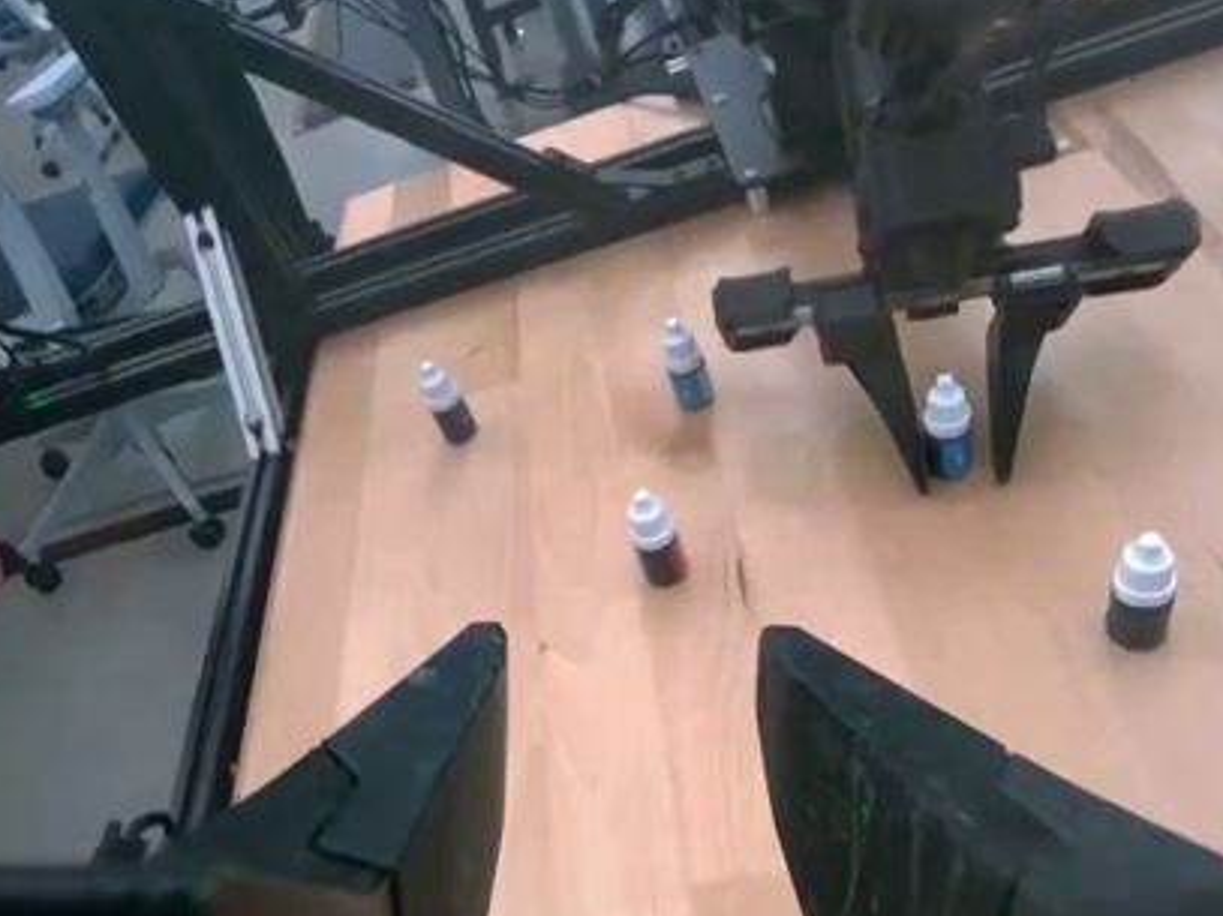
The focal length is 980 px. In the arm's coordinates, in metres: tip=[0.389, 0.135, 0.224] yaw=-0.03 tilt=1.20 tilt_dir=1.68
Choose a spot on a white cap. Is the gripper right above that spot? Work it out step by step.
White cap: pixel (1143, 578)
Going straight down, the gripper lands: below the picture
Offset right in the picture ≈ 0.120 m
Offset up in the picture ≈ 0.147 m
Picture right, in the arm's axes = (cos(yaw), sin(yaw)) = (cos(-0.03), sin(-0.03)) = (1.000, -0.030)
Picture up, in the arm's axes = (-sin(yaw), cos(yaw)) = (0.030, 1.000)
Move = offset right · picture right + offset up · picture up = 0.120 · (1.000, -0.030) + 0.147 · (0.030, 1.000) = (0.124, 0.143) m
Target = tip + move = (0.389, 0.135) + (0.124, 0.143) = (0.513, 0.278) m
Distance to move = √(0.124² + 0.143²) = 0.189 m
Lined up (within 0.02 m)? 0.189 ≥ 0.02, so no
